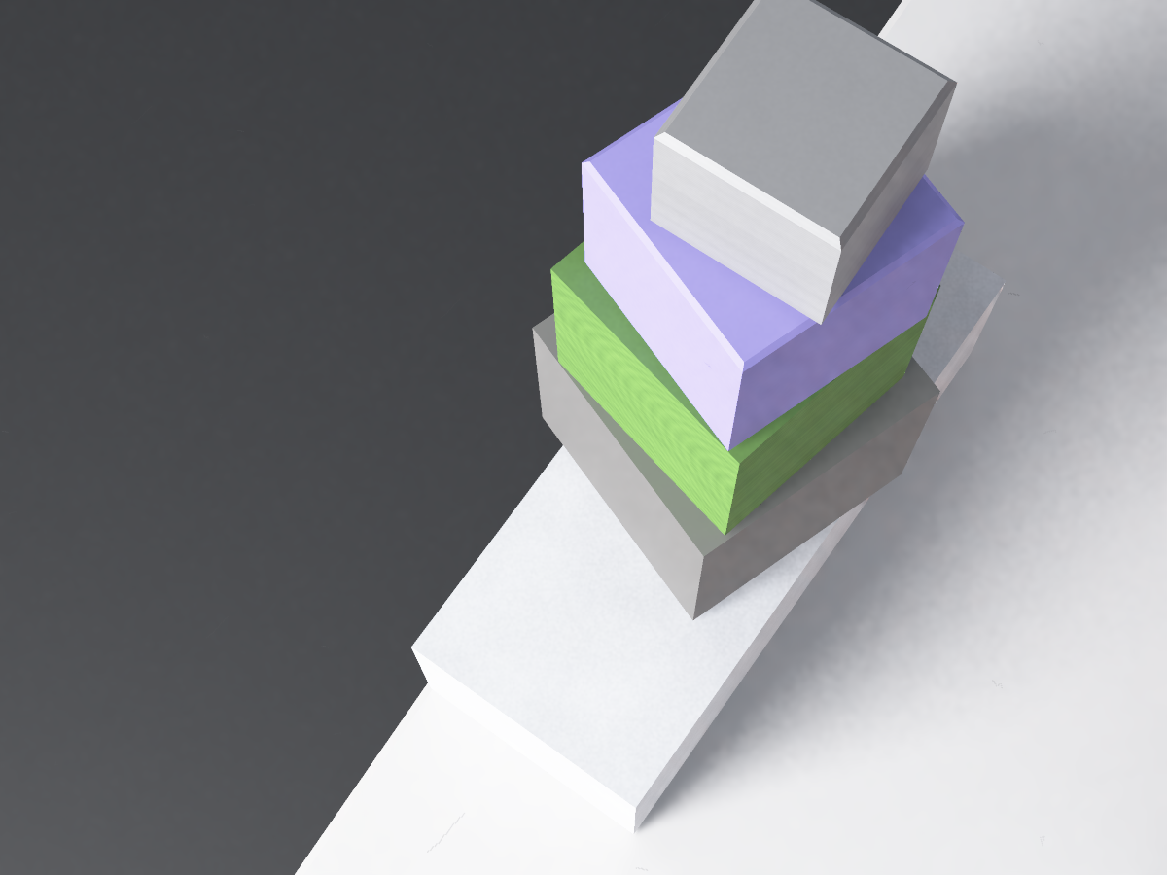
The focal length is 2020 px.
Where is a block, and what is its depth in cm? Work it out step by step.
Location: (796, 150)
Edges: (723, 263), (866, 30)
Span in pixels = √((866 - 723)² + (263 - 30)²) = 273 px
True span ≈ 3.6 cm
Distance = focal length × true span / span in pixels = 2020 × 3.6 / 273 = 26.6 cm
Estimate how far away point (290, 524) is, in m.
1.13
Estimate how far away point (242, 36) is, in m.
1.22
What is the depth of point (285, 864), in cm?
107.2
